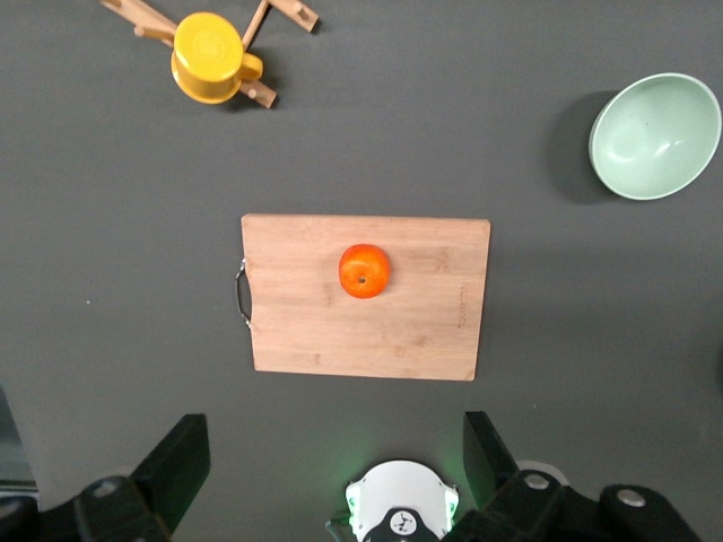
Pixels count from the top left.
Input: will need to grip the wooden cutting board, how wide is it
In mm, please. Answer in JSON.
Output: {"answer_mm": 323}
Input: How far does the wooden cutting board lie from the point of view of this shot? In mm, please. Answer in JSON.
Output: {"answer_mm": 634}
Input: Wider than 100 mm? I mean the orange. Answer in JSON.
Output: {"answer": false}
